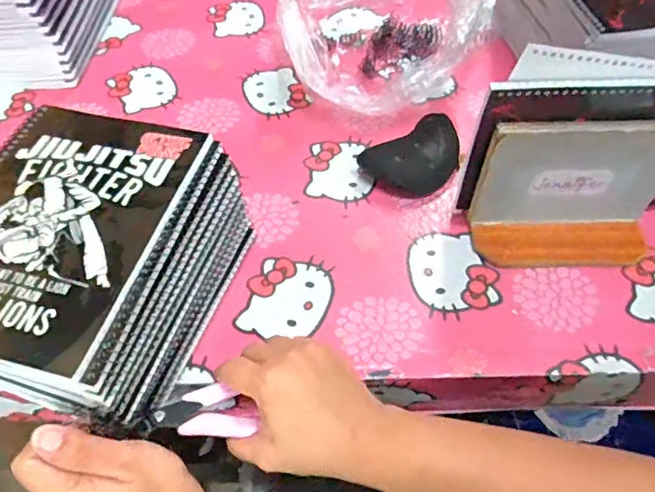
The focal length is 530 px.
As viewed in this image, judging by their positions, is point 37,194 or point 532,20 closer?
point 37,194

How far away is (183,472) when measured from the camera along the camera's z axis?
0.336 m

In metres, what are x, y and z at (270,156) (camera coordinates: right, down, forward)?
(-0.059, -0.093, 0.546)

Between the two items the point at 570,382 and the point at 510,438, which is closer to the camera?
the point at 510,438

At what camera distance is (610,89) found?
14.32 inches

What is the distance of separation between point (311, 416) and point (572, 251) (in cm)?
28.0

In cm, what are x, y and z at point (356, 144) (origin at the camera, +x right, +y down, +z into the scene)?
(3.0, -10.6, 54.6)

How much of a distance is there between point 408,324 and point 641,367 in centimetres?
17.8

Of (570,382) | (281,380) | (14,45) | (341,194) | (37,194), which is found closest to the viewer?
(281,380)

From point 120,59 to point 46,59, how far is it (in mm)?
88

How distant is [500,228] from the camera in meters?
0.462

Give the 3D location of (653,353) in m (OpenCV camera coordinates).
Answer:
(0.252, 0.083, 0.409)

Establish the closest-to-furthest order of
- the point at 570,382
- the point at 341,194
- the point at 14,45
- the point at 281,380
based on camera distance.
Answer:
the point at 281,380, the point at 570,382, the point at 341,194, the point at 14,45

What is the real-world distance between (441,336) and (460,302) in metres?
0.036

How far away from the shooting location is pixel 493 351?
16.35 inches

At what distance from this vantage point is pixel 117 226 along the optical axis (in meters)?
0.350

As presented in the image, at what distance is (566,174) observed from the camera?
1.406 ft

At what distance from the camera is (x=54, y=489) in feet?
0.962

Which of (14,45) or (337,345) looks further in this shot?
(14,45)

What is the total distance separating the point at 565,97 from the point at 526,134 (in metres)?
0.037

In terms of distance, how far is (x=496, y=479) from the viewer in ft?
1.073

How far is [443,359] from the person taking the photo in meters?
0.412

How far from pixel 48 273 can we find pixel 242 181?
231 millimetres
